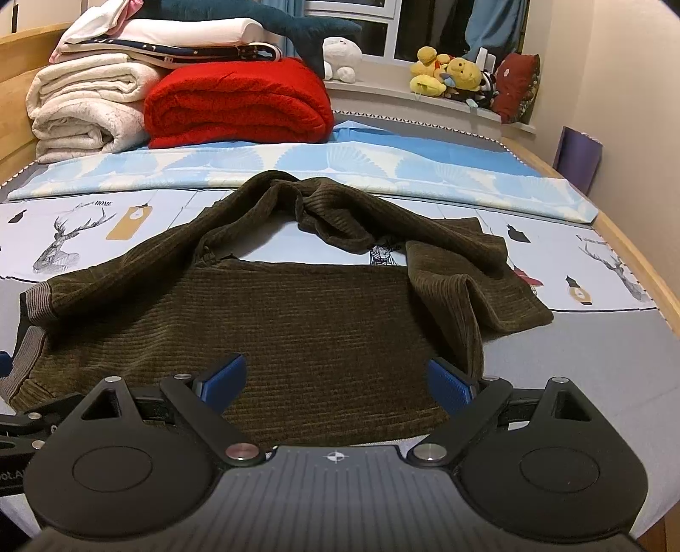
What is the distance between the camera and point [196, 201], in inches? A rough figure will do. Roughly 23in.
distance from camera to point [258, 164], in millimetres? About 716mm from the camera.
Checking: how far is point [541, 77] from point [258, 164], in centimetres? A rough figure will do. ~132cm
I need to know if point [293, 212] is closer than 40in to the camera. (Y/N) Y.
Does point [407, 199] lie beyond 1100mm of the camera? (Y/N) N.
